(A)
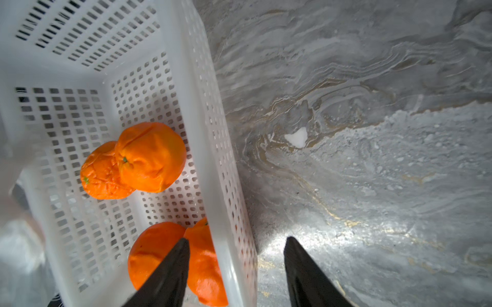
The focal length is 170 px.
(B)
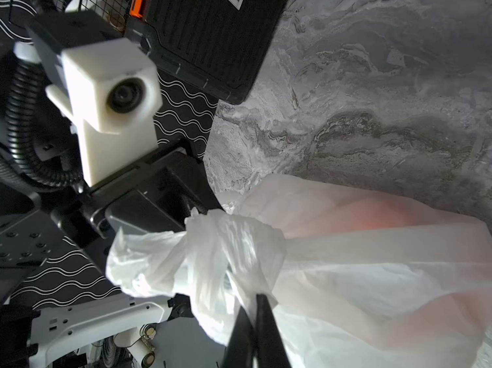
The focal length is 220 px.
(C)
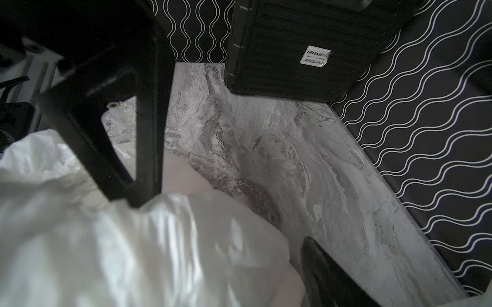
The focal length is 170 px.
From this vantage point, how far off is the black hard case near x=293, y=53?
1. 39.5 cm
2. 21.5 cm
1.
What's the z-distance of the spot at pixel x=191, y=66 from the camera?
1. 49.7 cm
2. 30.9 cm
1.
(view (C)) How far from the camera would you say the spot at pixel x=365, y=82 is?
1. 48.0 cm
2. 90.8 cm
1.
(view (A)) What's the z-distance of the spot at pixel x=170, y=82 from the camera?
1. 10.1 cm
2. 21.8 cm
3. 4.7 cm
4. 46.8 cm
2.
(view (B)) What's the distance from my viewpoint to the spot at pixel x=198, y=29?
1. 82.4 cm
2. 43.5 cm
2.
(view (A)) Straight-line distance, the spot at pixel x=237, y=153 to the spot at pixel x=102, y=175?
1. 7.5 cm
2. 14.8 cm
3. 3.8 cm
2.
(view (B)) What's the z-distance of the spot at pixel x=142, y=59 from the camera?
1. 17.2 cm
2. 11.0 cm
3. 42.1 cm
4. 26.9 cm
2.
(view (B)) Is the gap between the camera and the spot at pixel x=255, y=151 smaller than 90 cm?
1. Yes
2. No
1.
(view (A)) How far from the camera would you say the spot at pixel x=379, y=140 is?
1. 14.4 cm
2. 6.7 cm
1.
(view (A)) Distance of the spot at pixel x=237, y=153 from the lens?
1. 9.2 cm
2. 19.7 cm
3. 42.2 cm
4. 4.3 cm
2.
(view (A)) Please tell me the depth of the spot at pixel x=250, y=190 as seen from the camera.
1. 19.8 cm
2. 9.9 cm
1.
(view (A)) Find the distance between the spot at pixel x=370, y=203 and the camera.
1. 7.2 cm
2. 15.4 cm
2.
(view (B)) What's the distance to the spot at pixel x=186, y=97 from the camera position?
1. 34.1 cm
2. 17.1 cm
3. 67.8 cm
3.
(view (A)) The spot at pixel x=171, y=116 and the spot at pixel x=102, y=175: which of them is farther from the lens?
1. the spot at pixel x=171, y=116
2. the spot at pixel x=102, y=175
1.
